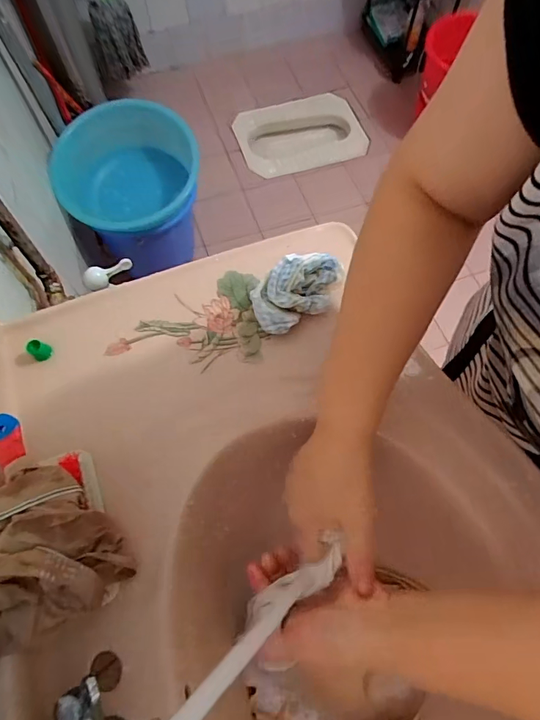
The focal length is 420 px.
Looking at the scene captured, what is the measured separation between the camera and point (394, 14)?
57.83 inches

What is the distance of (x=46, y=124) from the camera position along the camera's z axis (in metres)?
0.963

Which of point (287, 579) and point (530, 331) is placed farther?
point (287, 579)

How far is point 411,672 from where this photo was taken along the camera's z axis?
28.0 centimetres

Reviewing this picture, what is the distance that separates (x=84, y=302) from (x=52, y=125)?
772 mm

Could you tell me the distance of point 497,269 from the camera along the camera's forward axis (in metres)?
0.298

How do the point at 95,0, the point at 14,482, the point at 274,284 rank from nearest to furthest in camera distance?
the point at 14,482 < the point at 274,284 < the point at 95,0

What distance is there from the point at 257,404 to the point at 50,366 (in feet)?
0.729

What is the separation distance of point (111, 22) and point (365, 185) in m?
0.858

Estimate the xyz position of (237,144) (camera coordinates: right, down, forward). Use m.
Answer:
(-0.112, -0.741, 1.458)

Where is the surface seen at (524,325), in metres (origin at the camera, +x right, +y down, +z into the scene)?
(0.170, -0.023, 0.282)

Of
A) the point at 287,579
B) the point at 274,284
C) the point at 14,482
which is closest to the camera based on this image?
the point at 14,482

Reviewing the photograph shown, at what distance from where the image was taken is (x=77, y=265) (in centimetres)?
102.4

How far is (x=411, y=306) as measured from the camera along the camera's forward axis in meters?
0.331

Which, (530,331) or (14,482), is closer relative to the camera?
(530,331)

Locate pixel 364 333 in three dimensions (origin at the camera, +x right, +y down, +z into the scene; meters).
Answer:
(0.076, -0.021, 0.342)

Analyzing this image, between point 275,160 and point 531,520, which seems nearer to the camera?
point 531,520

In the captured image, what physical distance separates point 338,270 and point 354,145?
1213 mm

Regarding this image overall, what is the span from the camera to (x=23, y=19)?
1.058 metres

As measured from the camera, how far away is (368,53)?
57.05 inches

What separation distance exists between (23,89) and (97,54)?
430 mm

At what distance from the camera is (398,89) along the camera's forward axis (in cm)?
164.1

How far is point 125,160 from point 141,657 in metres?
1.053
